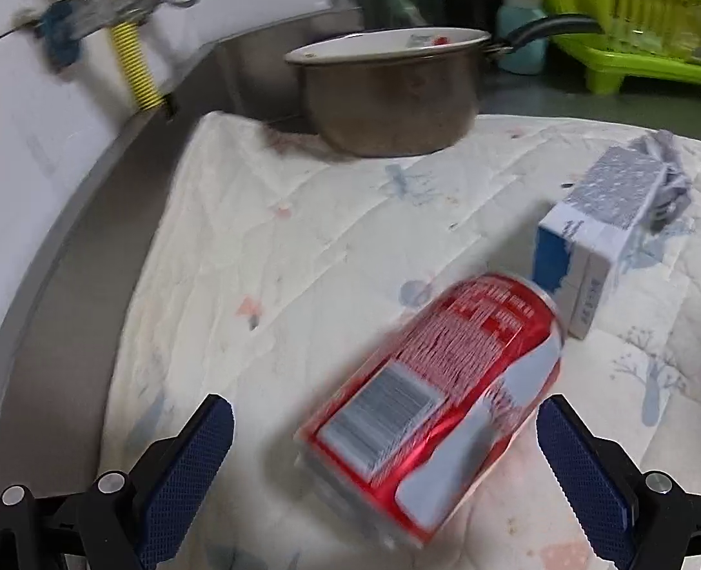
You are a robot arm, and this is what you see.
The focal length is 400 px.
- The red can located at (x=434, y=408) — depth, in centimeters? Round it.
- 12 cm
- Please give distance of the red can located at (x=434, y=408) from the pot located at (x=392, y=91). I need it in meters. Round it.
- 0.25 m
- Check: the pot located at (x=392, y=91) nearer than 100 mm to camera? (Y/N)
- N
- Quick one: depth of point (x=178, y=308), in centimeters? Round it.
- 22 cm
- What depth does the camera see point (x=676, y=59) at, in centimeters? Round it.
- 33 cm
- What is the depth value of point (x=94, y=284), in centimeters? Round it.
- 17 cm
